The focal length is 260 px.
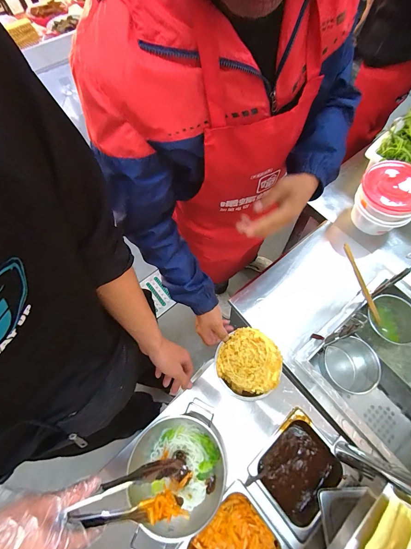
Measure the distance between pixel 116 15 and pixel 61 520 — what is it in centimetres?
63.3

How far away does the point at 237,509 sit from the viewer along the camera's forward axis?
56.9 cm

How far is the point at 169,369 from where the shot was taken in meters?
0.53

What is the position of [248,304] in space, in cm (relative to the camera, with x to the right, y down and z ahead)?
(12.5, 8.1, 72.7)

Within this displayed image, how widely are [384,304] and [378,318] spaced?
58 mm

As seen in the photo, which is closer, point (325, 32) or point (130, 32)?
point (130, 32)

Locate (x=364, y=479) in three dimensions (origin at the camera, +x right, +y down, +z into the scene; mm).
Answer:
(324, 413, 531)

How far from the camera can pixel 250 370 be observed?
56.9cm

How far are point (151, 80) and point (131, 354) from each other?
448 millimetres

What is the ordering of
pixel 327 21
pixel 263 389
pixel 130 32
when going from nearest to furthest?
pixel 130 32
pixel 327 21
pixel 263 389

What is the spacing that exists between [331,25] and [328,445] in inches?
29.83

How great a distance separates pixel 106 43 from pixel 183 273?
14.91 inches

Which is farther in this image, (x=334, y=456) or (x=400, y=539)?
(x=334, y=456)

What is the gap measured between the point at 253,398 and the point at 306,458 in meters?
0.20

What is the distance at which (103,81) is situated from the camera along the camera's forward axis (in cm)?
29.8

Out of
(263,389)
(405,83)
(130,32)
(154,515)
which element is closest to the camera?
(130,32)

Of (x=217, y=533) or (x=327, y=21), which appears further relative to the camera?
(x=217, y=533)

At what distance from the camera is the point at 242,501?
584 millimetres

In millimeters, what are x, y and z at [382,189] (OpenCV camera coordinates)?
(492, -238, 673)

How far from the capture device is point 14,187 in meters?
0.23

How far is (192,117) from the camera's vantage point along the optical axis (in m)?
0.34

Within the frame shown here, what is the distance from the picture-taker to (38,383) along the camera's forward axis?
0.40 metres

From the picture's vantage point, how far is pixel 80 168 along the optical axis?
29.4 cm
